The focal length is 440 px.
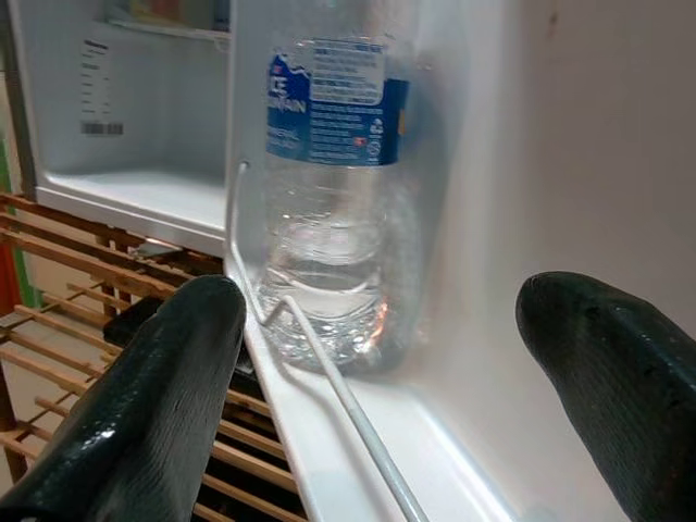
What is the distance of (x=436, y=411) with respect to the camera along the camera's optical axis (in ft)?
0.606

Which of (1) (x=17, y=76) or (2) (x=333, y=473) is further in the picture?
(1) (x=17, y=76)

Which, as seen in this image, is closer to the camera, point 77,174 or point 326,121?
point 326,121

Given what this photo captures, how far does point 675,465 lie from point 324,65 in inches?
5.98

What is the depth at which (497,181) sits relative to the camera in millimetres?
159

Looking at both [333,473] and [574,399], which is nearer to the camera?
[574,399]

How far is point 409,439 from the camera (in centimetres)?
17.2

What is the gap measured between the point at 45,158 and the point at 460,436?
552 millimetres

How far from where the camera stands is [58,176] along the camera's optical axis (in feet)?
1.703

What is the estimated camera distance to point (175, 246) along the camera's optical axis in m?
0.470

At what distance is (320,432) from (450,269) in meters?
0.085

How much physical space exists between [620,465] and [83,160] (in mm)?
627

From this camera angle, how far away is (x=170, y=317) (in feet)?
0.240

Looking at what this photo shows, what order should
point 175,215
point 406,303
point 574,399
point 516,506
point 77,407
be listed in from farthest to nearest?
point 175,215
point 406,303
point 516,506
point 574,399
point 77,407

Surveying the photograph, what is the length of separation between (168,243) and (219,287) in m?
0.422

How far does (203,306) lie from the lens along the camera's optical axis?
0.256 ft

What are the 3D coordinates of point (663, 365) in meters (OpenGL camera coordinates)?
(0.044, -0.016, -0.062)

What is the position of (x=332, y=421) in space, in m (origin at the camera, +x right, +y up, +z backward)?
(-0.007, -0.069, -0.182)

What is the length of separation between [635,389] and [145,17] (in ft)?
1.972

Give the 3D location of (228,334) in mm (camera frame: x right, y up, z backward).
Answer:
(-24, -16, -88)

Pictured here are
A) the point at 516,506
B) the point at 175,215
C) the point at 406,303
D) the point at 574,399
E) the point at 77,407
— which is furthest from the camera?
the point at 175,215

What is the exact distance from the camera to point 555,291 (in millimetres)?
87

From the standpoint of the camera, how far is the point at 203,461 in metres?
0.079
